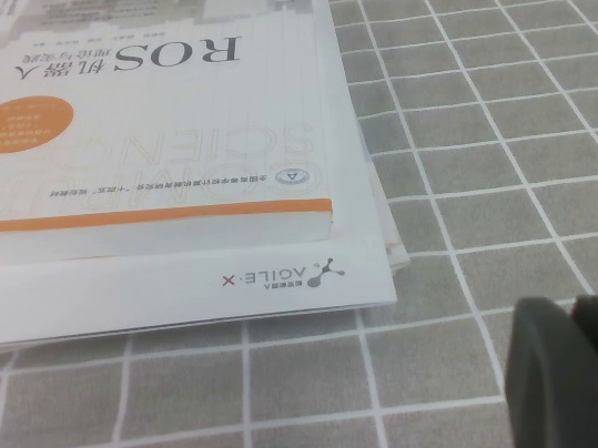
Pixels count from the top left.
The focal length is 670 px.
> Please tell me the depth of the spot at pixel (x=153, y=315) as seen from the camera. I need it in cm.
26.1 cm
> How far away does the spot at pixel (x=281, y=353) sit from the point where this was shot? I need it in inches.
10.5 in
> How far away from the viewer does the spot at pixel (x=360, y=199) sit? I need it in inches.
11.7 in
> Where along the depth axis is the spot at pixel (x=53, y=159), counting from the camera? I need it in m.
0.312 m
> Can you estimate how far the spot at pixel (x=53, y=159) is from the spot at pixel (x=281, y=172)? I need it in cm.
10.8 cm
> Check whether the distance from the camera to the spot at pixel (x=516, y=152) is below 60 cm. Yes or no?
yes
